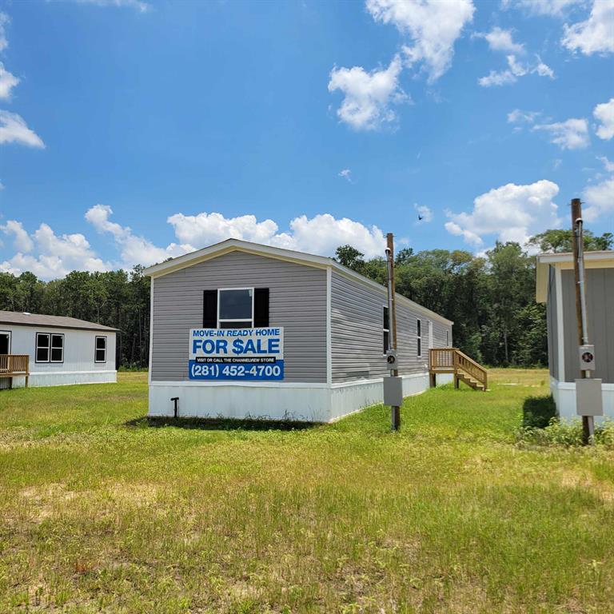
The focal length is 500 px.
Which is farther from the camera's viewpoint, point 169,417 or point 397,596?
point 169,417

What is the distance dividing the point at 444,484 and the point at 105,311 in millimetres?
62772

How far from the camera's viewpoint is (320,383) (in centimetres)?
1196

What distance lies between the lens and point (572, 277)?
10445mm

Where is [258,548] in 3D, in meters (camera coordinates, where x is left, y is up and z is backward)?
(0.42, -2.10, -4.36)

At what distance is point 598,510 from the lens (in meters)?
5.07

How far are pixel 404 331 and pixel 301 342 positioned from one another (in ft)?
28.9

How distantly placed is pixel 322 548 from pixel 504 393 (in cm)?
1666

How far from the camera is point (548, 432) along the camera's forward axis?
363 inches

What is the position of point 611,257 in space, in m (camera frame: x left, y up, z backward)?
(-6.12, 0.99, -10.05)

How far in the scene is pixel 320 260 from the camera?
11945mm

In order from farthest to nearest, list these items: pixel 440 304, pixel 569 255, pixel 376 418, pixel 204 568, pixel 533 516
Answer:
pixel 440 304 > pixel 376 418 > pixel 569 255 > pixel 533 516 > pixel 204 568

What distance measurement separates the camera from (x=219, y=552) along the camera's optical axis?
427 cm

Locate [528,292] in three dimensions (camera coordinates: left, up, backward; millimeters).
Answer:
(-24242, 1622, -54781)

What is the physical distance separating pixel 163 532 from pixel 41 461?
431 centimetres

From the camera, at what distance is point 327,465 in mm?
7406

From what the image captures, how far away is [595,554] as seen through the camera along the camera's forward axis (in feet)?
13.3

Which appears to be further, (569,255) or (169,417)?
(169,417)

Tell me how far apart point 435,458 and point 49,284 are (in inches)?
2815

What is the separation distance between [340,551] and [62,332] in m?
25.5

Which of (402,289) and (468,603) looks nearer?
(468,603)

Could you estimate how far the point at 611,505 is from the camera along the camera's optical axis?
17.2 feet

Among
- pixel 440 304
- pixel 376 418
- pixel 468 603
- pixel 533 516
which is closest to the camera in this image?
pixel 468 603
